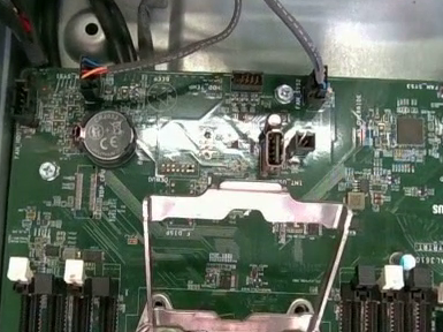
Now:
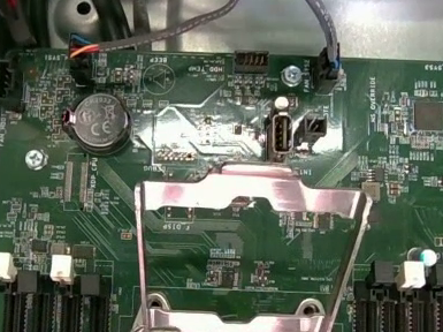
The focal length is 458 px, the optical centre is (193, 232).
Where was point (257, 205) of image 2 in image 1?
[251, 214]
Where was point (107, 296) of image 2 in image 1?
[115, 297]
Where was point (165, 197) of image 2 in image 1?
[169, 210]
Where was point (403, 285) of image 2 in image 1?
[384, 287]
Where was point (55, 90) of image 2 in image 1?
[67, 106]
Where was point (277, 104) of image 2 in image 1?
[271, 121]
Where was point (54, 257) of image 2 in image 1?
[67, 262]
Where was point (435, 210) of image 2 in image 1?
[415, 217]
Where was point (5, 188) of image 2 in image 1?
[20, 197]
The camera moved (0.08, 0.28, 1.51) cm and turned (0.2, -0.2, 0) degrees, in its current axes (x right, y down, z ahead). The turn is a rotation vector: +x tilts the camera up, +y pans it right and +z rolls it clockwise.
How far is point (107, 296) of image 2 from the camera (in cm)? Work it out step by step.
In image 1: (115, 297)
Lens distortion: small
Without the rotation = (115, 297) rotated by (-0.2, 0.2, 0) degrees = (117, 299)
Shift in x = 117 - 107 = 10 px
Pixels from centre = 117 - 193 = -76 px
Depth = (focal length * move right - pixels from centre * move ahead) / shift = (458 * 0.08 - (-76) * 1.51) / 10 = (36.64 - (-114.76)) / 10 = 151.4 / 10 = 15.1 cm
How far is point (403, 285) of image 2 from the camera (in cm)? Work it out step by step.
In image 1: (384, 287)
Lens distortion: small
Without the rotation = (384, 287) rotated by (-0.2, 0.2, 0) degrees = (386, 289)
Shift in x = 386 - 403 = -17 px
Pixels from centre = 386 - 193 = 193 px
Depth = (focal length * move right - pixels from centre * move ahead) / shift = (458 * 0.08 - 193 * 1.51) / (-17) = (36.64 - 291.43) / (-17) = -254.79 / (-17) = 15.0 cm
